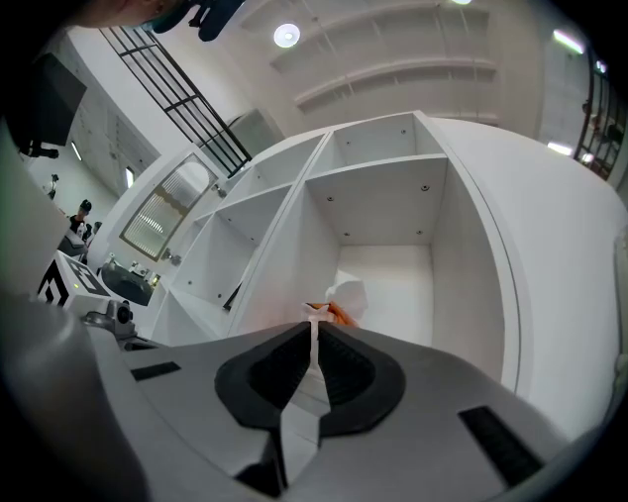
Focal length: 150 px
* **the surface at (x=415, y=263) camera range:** 33.2 cm
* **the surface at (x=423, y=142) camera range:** 26.9 cm
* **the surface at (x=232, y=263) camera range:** 57.1 cm
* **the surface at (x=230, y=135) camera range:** 212.2 cm
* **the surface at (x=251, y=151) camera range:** 335.5 cm
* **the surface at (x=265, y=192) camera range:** 35.2 cm
